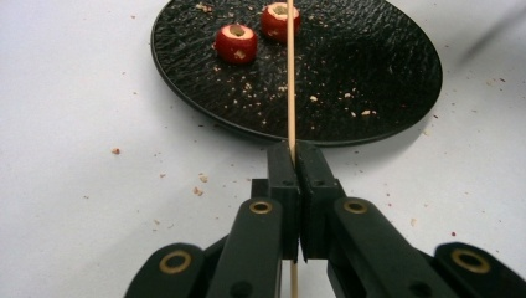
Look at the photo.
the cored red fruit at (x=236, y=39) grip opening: 2.9 cm
